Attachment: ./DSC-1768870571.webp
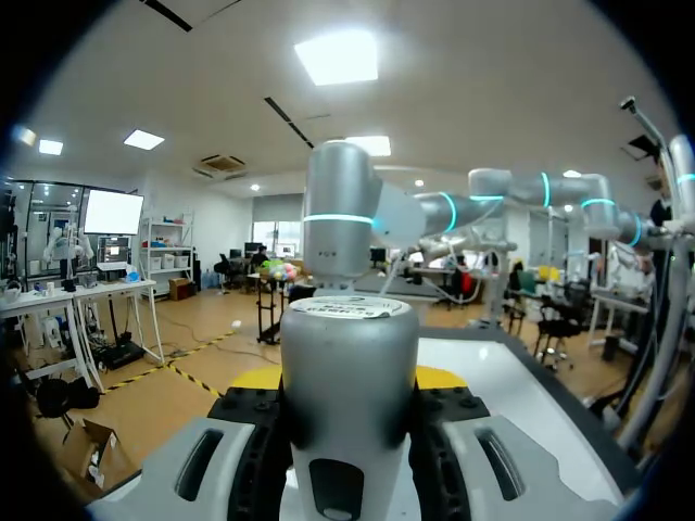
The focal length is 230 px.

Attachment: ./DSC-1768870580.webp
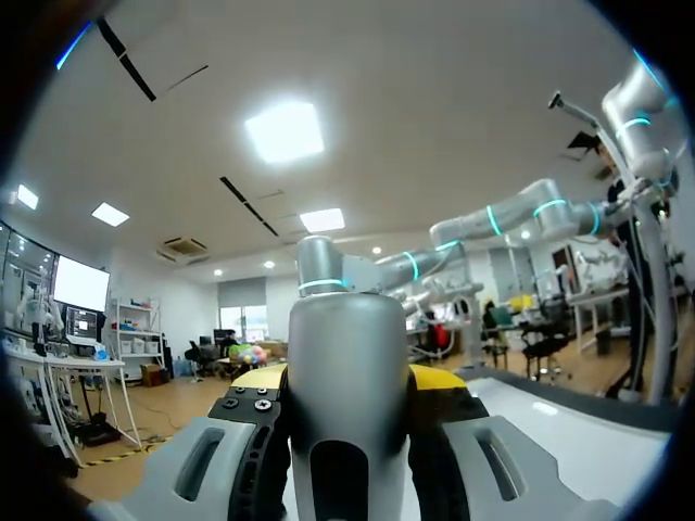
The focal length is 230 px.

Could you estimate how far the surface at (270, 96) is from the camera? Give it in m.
1.34 metres

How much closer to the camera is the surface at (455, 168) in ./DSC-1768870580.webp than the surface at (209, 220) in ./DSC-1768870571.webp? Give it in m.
2.02 metres

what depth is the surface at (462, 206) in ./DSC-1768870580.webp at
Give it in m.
3.42 metres

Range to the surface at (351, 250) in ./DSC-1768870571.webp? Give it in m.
0.29 metres

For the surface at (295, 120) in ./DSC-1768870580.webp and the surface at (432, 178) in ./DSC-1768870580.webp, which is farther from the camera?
The surface at (432, 178) in ./DSC-1768870580.webp

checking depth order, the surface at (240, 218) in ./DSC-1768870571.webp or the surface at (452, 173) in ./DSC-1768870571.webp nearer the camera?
The surface at (452, 173) in ./DSC-1768870571.webp

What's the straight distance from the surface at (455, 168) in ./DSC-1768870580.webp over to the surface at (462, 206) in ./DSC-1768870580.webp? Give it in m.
1.11 metres

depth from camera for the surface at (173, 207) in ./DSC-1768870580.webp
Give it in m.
2.27 metres

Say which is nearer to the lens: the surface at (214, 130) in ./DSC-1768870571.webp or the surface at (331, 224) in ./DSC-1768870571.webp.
The surface at (331, 224) in ./DSC-1768870571.webp

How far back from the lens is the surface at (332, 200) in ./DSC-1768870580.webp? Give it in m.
2.99 metres

